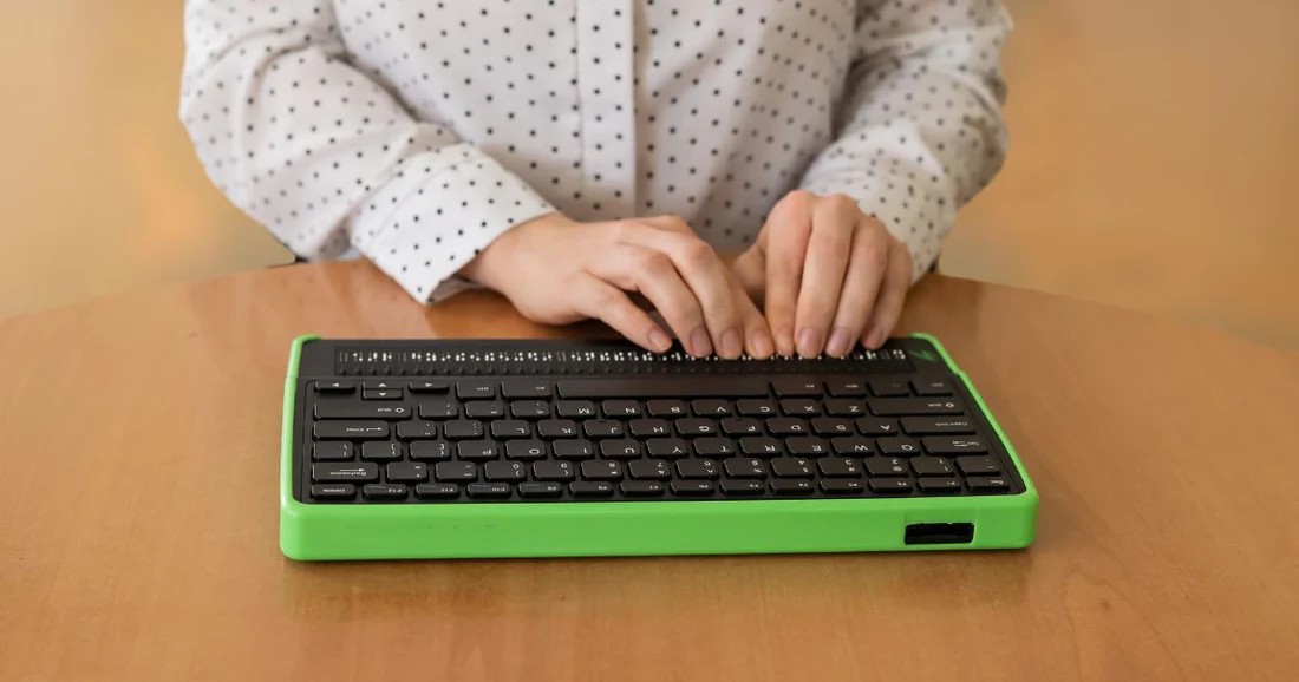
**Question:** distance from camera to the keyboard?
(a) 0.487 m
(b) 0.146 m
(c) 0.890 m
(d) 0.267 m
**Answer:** c

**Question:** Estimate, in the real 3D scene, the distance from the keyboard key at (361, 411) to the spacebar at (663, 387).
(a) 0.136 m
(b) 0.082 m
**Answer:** a

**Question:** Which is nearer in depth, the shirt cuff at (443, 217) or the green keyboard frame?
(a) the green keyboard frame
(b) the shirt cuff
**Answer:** a

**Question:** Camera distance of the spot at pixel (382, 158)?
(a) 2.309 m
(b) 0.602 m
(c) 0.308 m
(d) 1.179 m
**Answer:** d

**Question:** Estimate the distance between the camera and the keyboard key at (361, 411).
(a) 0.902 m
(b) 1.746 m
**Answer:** a

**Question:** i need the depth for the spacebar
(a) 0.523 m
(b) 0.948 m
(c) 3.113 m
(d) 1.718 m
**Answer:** b

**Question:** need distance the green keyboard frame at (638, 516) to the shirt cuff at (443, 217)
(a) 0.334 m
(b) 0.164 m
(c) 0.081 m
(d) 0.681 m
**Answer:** a

